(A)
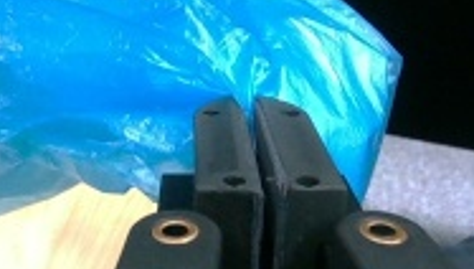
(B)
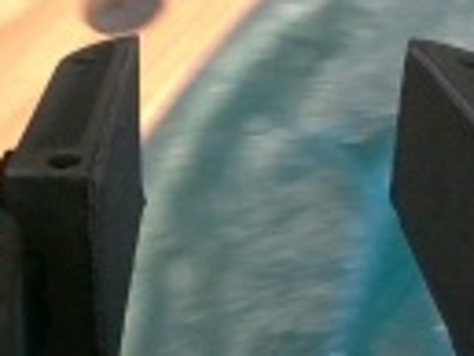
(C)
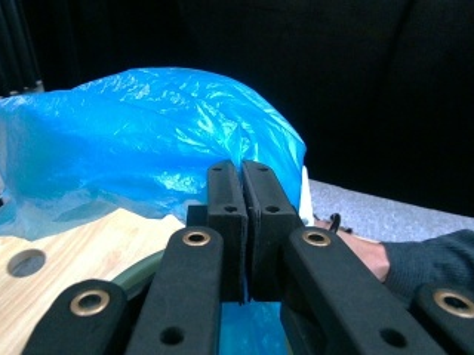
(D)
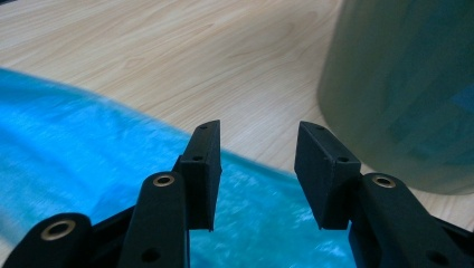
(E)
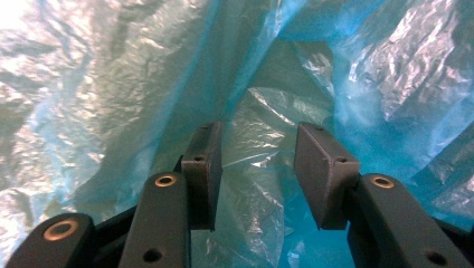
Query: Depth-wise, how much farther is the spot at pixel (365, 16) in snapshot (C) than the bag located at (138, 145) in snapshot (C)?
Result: roughly 93.0cm
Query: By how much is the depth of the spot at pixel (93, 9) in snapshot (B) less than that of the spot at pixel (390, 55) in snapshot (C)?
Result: 64.0cm
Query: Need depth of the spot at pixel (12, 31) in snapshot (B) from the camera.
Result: roughly 45.8cm
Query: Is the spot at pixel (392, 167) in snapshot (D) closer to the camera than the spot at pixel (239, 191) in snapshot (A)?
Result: no
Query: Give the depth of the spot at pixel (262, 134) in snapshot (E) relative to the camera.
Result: roughly 14.6cm
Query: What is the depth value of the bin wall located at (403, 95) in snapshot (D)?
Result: roughly 13.2cm
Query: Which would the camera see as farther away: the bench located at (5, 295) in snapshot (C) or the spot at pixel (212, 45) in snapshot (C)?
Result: the spot at pixel (212, 45) in snapshot (C)
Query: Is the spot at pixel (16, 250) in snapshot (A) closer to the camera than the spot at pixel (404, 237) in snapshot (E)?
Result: no
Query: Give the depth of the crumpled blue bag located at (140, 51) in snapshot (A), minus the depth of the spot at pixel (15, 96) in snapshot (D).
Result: -7.5cm
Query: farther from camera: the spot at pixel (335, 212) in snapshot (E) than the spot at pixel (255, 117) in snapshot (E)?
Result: no
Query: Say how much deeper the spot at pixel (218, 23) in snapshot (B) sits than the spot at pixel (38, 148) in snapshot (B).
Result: roughly 36.2cm
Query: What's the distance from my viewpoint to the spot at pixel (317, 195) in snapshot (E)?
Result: roughly 7.9cm
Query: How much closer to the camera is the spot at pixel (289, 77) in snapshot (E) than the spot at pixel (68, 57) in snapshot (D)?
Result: 10.0cm
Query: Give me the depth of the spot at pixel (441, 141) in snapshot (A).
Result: roughly 139.4cm
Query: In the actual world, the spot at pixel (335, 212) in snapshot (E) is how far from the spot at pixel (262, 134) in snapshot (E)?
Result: roughly 7.8cm
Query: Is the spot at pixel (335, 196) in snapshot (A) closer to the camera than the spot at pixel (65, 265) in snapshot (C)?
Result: yes
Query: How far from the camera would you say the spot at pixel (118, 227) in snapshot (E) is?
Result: roughly 6.6cm
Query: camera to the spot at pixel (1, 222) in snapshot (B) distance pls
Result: roughly 7.5cm
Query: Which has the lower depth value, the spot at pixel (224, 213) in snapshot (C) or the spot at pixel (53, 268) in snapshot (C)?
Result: the spot at pixel (224, 213) in snapshot (C)
